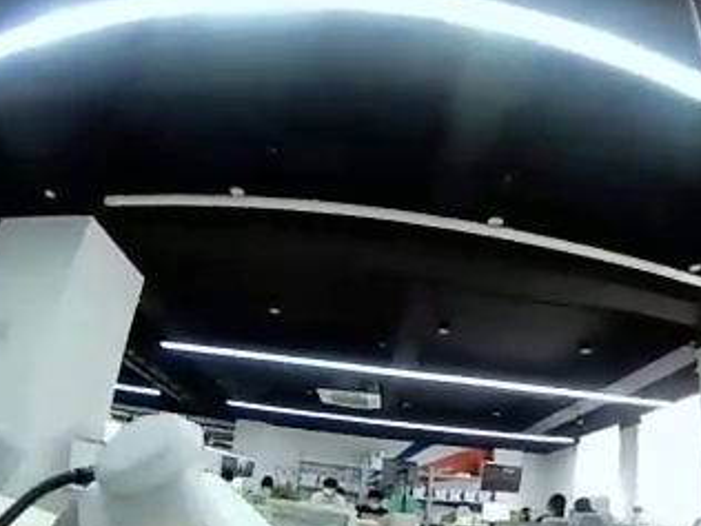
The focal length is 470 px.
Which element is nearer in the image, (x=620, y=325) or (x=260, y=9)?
(x=260, y=9)

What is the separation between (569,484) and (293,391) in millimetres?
3179

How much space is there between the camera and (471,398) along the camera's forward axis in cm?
471.4

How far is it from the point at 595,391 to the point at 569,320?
4.599 ft

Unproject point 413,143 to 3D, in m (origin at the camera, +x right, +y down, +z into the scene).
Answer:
(0.339, -0.694, 2.613)

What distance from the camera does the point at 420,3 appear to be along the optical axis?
1594mm

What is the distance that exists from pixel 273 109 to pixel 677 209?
8.357 ft

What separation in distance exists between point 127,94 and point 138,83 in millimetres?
123

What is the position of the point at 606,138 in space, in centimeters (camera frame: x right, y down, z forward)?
(136.0, -76.1, 226.5)

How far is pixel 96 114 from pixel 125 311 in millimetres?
1764

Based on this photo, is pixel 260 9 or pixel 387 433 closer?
pixel 260 9

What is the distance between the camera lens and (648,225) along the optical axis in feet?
8.860

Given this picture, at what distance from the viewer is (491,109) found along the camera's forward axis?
2.314 meters

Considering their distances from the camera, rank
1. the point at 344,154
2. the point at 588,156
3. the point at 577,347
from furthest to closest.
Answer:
the point at 577,347, the point at 344,154, the point at 588,156

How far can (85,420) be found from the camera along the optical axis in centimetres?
297.6

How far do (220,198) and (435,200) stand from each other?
1343mm

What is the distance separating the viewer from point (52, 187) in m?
3.005

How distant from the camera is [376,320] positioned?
427.0 cm

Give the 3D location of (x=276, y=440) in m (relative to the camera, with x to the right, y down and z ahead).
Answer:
(-0.828, 1.846, 4.695)

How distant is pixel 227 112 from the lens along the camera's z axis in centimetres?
255.2

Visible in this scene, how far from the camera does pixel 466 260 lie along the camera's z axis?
3349 mm

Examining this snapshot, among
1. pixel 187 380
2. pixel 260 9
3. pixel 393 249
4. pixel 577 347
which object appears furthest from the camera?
pixel 187 380

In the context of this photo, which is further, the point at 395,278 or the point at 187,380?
the point at 187,380
